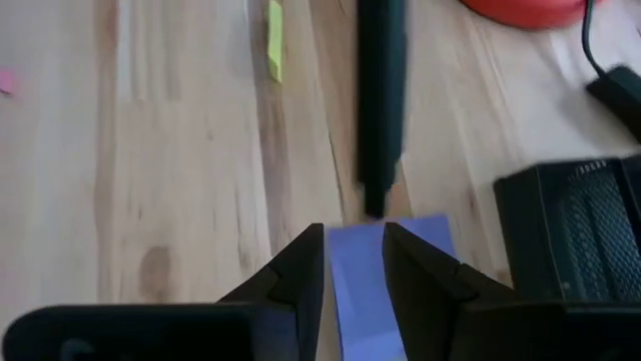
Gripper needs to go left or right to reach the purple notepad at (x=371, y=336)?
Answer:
right
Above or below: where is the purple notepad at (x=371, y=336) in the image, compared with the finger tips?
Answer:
below
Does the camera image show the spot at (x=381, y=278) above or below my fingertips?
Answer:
below
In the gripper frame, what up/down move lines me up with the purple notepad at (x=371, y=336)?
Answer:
down by 8.8 cm
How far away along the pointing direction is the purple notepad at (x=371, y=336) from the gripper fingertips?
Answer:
4.3 cm
